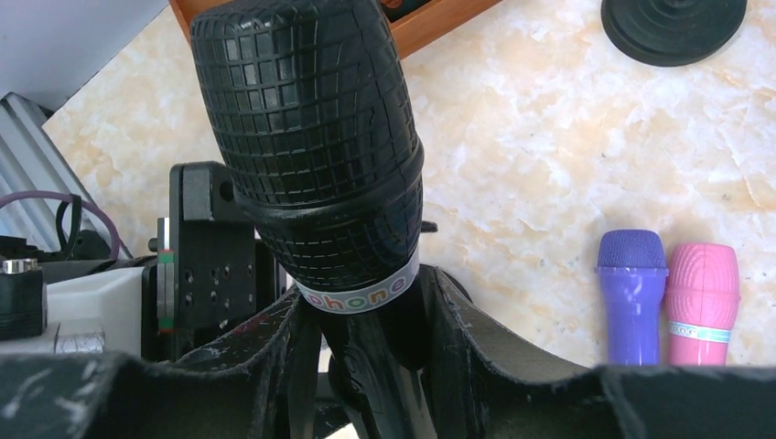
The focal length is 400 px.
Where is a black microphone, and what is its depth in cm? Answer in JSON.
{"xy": [303, 86], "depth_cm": 7.1}
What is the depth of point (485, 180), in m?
0.35
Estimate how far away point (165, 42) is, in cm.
42.6
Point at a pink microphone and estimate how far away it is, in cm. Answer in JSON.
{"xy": [702, 290], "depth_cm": 27.7}
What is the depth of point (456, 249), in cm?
34.7
